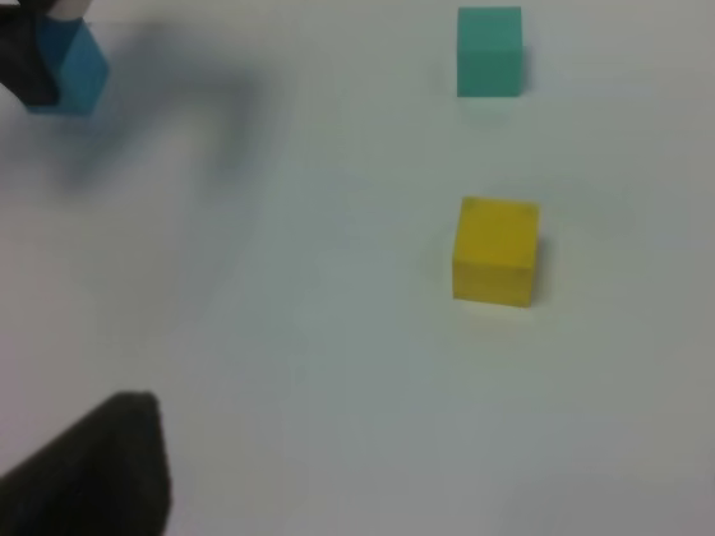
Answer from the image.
Aiming the tool tip at the teal-green cube @ (489, 32) without moving forward requires 4.7cm right and 0.9cm up.
The z-distance from the camera to the teal-green cube @ (489, 32) is 46.6cm.
Measured left/right from the fingertips, the yellow cube @ (498, 232) sits 4.2cm right.
